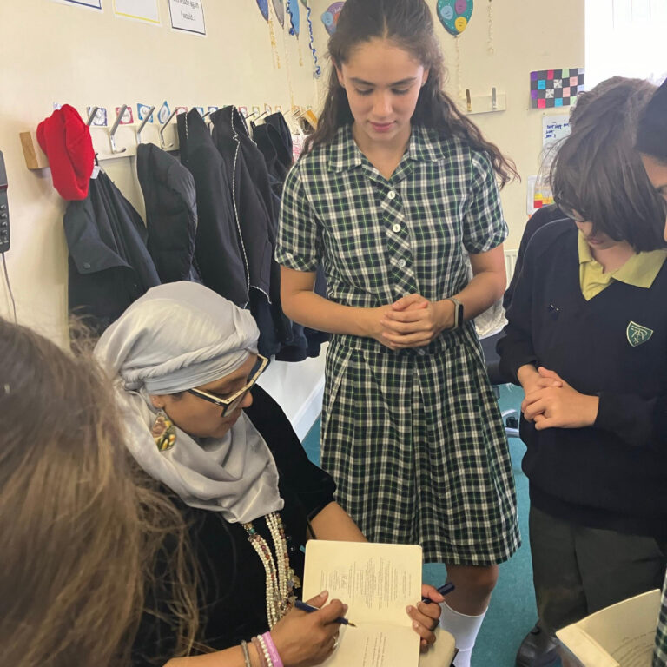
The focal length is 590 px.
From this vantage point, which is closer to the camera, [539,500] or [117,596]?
[117,596]

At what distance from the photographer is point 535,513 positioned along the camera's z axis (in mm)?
1261

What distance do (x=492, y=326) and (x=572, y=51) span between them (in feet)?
6.24

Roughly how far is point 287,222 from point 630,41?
2.86m

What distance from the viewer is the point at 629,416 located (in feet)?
3.28

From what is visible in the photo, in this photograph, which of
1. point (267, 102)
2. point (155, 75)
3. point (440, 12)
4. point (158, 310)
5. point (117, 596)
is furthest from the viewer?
point (440, 12)

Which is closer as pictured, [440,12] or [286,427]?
[286,427]

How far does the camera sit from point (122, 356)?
983 millimetres

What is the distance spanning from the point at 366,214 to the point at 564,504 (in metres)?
0.72

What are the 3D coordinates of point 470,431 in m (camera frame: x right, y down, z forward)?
(0.31, 0.22, 1.35)

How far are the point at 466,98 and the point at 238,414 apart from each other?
2.95 m

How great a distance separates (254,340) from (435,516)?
655 millimetres

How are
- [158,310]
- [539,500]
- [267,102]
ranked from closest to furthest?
[158,310] < [539,500] < [267,102]

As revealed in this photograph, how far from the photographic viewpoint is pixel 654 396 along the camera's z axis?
1.04 metres

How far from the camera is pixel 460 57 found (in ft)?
11.1

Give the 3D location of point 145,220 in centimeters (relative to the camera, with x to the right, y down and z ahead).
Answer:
(-59, -35, 184)

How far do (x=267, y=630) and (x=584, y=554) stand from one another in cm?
63

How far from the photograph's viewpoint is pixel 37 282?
146 cm

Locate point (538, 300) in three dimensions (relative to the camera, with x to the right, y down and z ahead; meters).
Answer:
(0.42, -0.07, 1.21)

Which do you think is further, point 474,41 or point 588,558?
point 474,41

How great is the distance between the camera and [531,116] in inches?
134

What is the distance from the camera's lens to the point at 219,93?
7.56 feet

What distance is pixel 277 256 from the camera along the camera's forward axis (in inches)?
55.0
